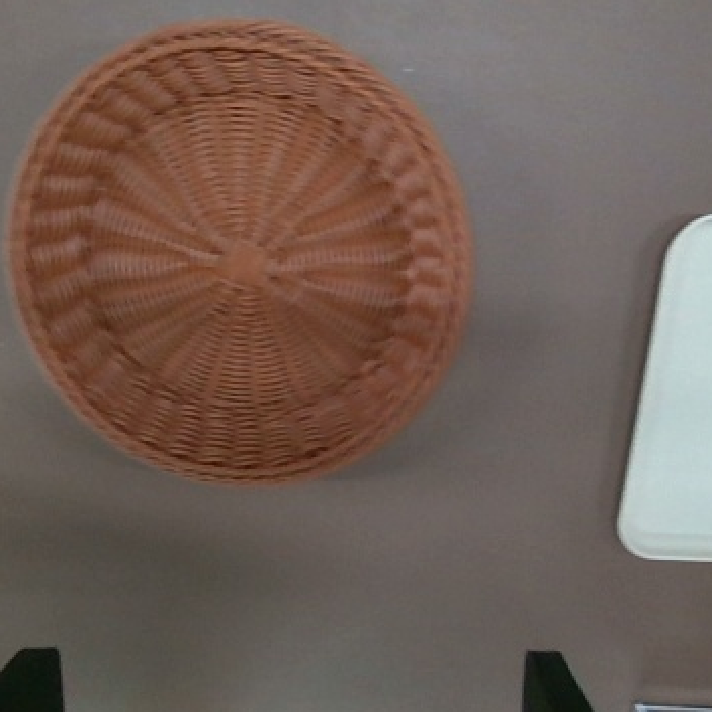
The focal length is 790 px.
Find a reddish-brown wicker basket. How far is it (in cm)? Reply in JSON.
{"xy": [241, 257], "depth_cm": 53.2}
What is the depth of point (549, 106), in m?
0.52
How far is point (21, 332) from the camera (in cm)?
56.2
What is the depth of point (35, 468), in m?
0.60
